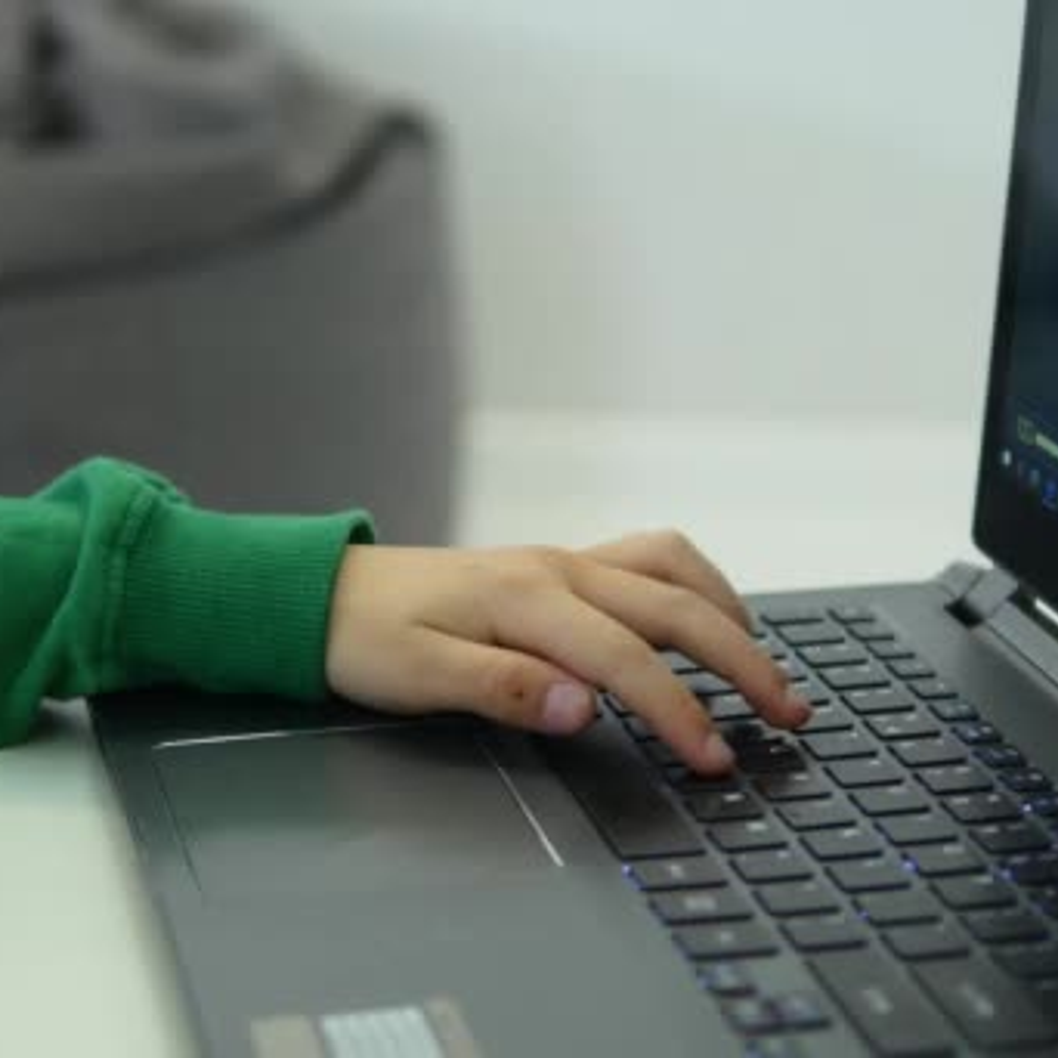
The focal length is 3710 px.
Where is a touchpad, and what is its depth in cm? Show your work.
Position in the image: (348, 812)
Endpoints: (168, 802), (530, 821)
Span in the image = √((530 − 168)² + (821 − 802)²) = 362 px
Physical span ≈ 7.0 cm
Distance = focal length × physical span ÷ span in the image = 3710 × 7.0 ÷ 362 = 71.7 cm
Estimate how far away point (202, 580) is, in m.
0.763
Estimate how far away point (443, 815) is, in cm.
71.6
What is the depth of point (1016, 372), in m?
0.803
